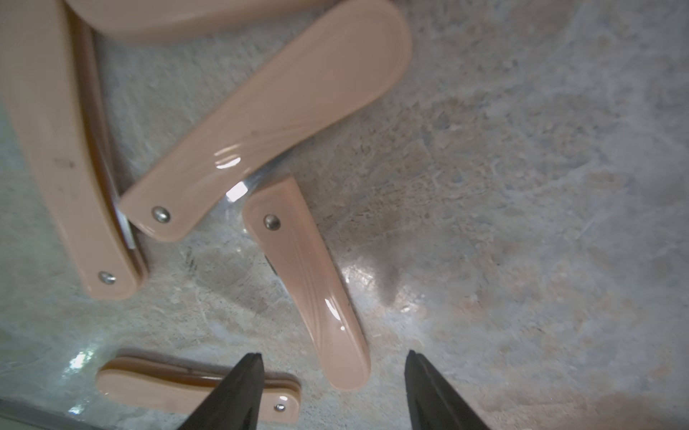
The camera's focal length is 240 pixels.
(1) how to center the jaws on the peach-pink fruit knife @ (x=310, y=282)? left or right, up or down, how much
Answer in a sentence.
Solution: 0.4 inches to the left and 1.0 inches up should do it.
(2) How far must you still advance to be level with the peach-pink fruit knife @ (x=310, y=282)? Tell me briefly.
Solution: 0.5 inches forward.
